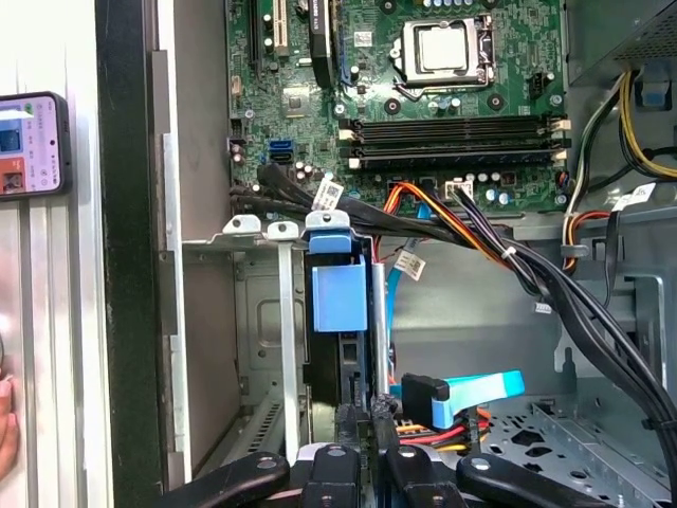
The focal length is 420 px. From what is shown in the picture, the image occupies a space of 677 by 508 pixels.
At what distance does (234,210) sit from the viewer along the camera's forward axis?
0.297 meters

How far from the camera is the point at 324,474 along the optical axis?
98 mm

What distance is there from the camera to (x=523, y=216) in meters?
0.310

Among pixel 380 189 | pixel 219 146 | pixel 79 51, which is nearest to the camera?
pixel 219 146

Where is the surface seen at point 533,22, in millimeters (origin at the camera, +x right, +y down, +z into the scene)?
(142, -172, 302)

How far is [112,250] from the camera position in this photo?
151mm

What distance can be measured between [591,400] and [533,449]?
68mm

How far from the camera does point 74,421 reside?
33.1cm

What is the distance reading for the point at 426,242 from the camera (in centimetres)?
32.0

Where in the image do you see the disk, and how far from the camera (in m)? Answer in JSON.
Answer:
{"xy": [341, 365], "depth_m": 0.171}

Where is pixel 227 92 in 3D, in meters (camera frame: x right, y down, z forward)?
(-0.081, -0.122, 0.305)

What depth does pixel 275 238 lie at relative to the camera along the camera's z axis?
0.543ft

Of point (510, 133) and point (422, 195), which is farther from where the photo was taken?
point (510, 133)

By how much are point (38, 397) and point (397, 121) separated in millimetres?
354

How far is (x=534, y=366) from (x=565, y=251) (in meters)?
0.096

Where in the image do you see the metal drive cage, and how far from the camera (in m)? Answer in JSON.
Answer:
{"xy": [258, 316], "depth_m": 0.320}

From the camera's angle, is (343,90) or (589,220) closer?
(589,220)

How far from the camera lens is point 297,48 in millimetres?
306

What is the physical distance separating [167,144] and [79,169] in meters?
0.224
